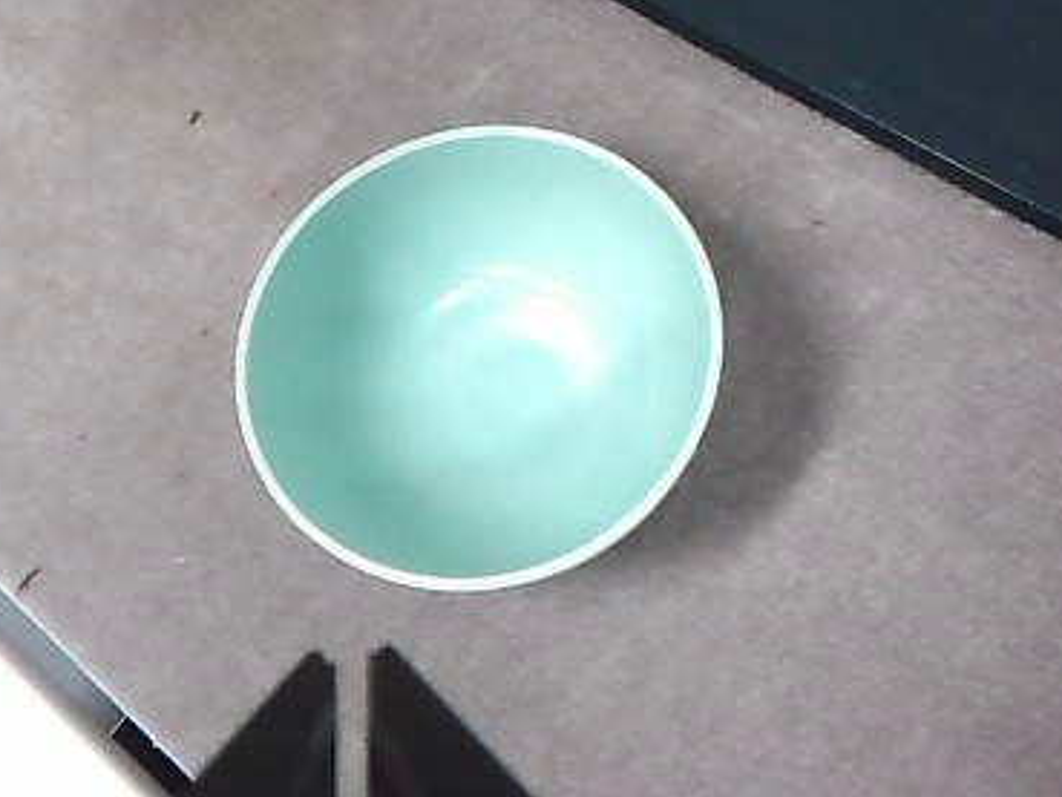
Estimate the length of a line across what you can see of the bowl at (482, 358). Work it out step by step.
Real span ≈ 11.5 cm
Edges: (237, 359), (720, 359)
Span in the image = 720 - 237 = 483 px
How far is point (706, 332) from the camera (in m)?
0.306
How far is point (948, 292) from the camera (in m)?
0.341
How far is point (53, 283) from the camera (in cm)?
42.3
